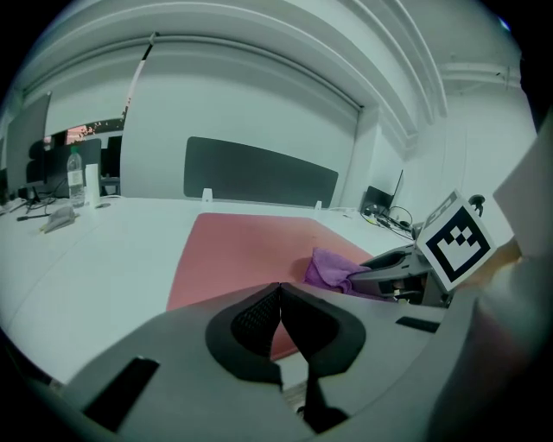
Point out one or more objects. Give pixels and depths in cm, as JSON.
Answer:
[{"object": "cloth", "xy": [333, 267], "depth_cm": 19.5}]

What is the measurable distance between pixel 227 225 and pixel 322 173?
0.591 m

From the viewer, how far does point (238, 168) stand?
1.647ft

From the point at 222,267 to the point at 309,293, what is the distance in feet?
0.492

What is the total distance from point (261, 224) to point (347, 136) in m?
1.188

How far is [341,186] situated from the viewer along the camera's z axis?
1.153m

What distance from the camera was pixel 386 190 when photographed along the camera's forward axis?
1206mm

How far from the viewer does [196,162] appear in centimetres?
42.7

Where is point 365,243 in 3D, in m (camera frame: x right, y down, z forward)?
(0.300, 0.083, 0.394)

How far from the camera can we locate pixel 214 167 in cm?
46.3

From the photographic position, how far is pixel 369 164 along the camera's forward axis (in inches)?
36.90

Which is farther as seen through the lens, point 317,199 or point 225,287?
point 317,199

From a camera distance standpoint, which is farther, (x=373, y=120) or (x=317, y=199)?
(x=373, y=120)

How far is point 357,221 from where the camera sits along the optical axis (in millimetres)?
684

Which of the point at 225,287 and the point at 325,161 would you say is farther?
the point at 325,161

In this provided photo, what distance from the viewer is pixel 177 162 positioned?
1.939 feet

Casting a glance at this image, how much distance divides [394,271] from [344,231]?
37.1 cm

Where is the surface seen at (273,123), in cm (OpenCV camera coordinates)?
(-2.5, -61.4, 72.3)
